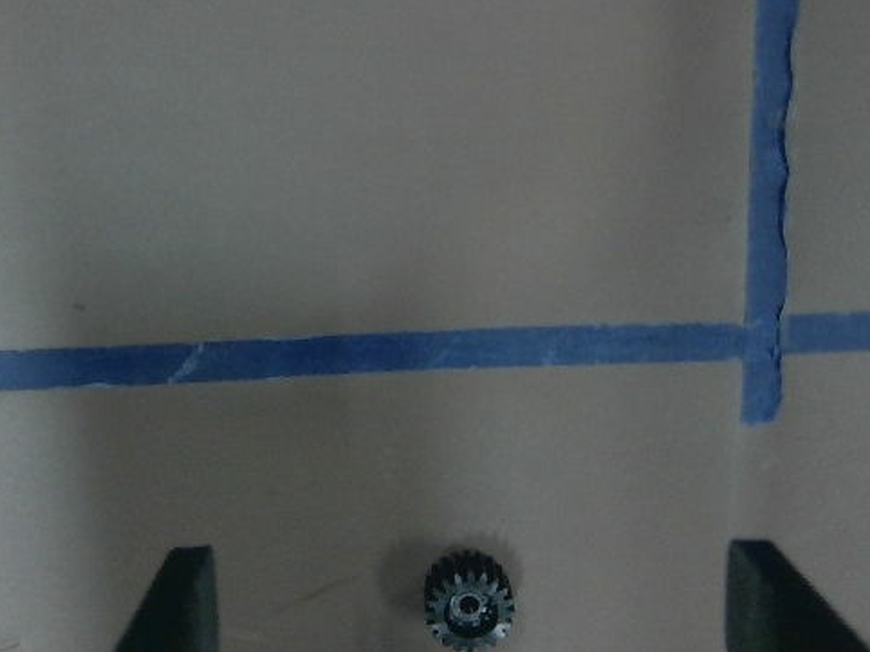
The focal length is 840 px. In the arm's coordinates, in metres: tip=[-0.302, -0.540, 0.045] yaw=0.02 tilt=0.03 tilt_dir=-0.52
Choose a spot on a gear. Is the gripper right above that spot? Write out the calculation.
Gear: at (470, 602)
Where the gripper would land: (447, 469)
Error right in the image ≈ 0.005 m
Error up in the image ≈ -0.034 m
Image right, in the arm's axes = (cos(yaw), sin(yaw)) = (cos(0.02), sin(0.02)) = (1.000, 0.020)
Image up, in the arm's axes = (-sin(yaw), cos(yaw)) = (-0.020, 1.000)
Move = error right * image right + error up * image up = 0.005 * (1.000, 0.020) + (-0.034) * (-0.020, 1.000) = (0.006, -0.034) m
Goal = tip + move = (-0.302, -0.540) + (0.006, -0.034) = (-0.296, -0.574) m
Distance to move = sqrt(0.006^2 + (-0.034)^2) = 0.035 m
Lined up (within 0.02 m)? 0.035 >= 0.02, so no
